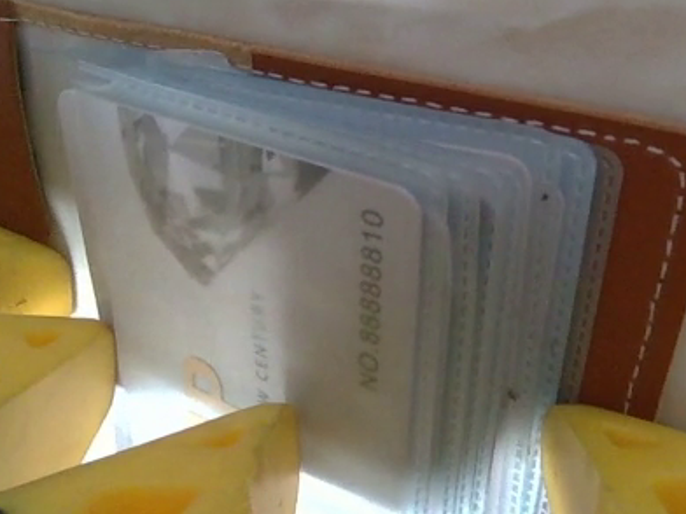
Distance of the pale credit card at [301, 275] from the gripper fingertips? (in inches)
1.2
